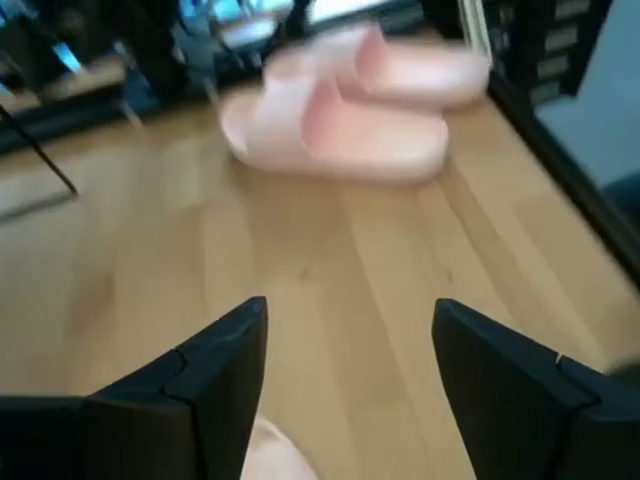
| camera range to pixel x=587, y=42 | 62.5 centimetres |
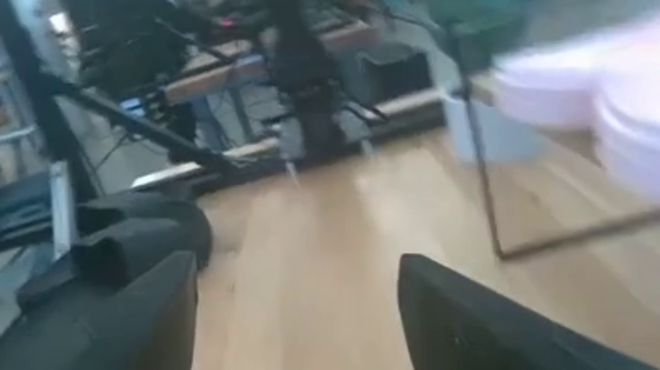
| camera range to pixel x=205, y=234 | 57.6 centimetres |
